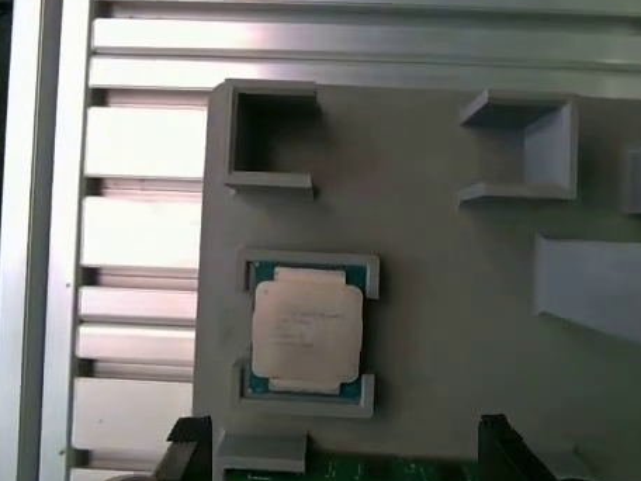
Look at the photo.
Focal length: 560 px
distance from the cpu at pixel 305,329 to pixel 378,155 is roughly 79 mm
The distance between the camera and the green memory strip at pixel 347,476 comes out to 221 mm.
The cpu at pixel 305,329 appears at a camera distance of 222 mm.
